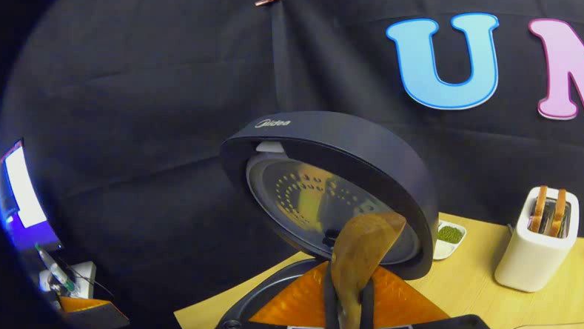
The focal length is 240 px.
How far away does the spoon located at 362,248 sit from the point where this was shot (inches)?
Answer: around 4.1 in
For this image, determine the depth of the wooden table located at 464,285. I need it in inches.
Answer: around 12.5 in
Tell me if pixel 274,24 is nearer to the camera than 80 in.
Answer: yes
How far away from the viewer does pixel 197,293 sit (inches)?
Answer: around 37.6 in
